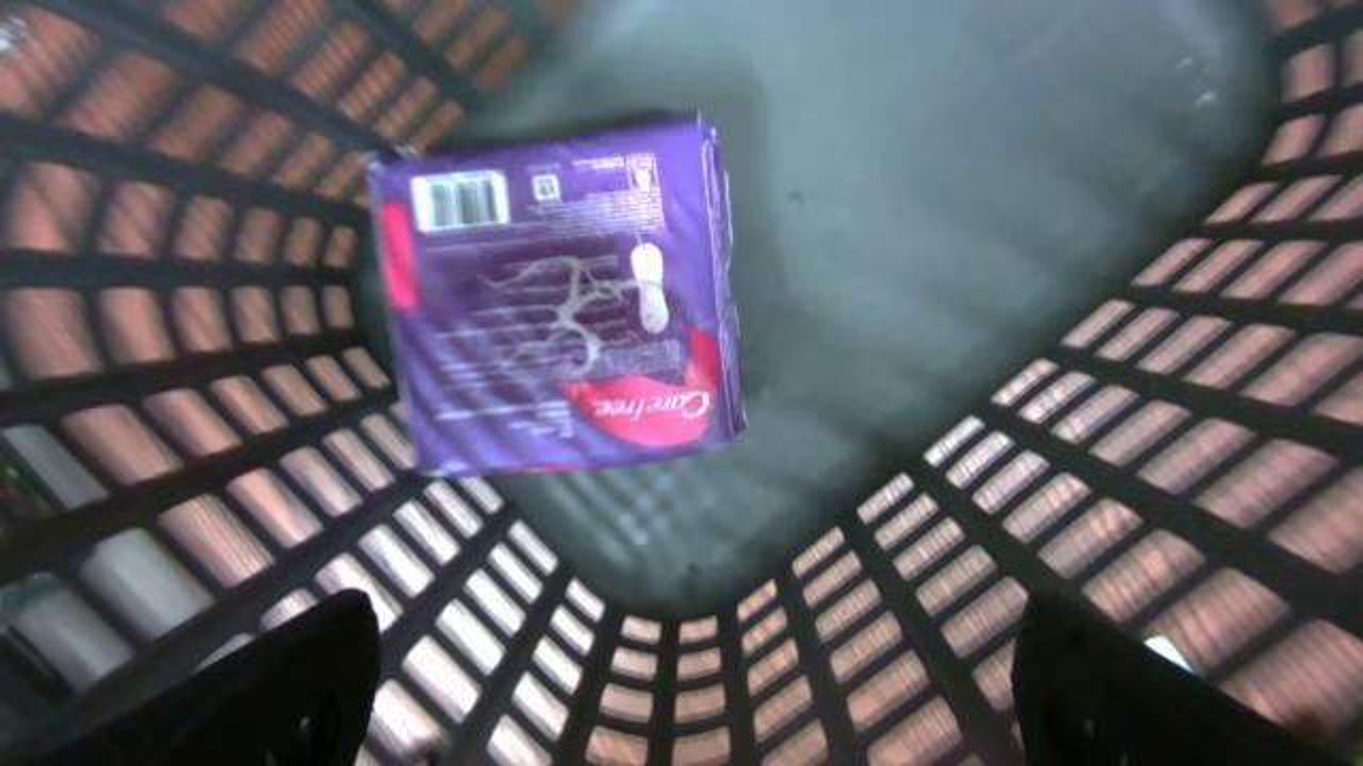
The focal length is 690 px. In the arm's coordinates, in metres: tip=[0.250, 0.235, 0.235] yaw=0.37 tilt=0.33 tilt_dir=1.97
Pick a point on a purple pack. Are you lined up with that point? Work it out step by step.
Purple pack: pixel (556, 241)
Going straight down, the gripper lands at: (686, 424)
Error right in the image ≈ -0.047 m
Error up in the image ≈ 0.065 m
Image right, in the arm's axes = (cos(yaw), sin(yaw)) = (cos(0.37), sin(0.37)) = (0.932, 0.362)
Image up, in the arm's axes = (-sin(yaw), cos(yaw)) = (-0.362, 0.932)
Move = error right * image right + error up * image up = -0.047 * (0.932, 0.362) + 0.065 * (-0.362, 0.932) = (-0.067, 0.044) m
Goal = tip + move = (0.250, 0.235) + (-0.067, 0.044) = (0.183, 0.279) m
Distance to move = sqrt((-0.067)^2 + 0.044^2) = 0.080 m
Lined up (within 0.02 m)? 0.080 >= 0.02, so no
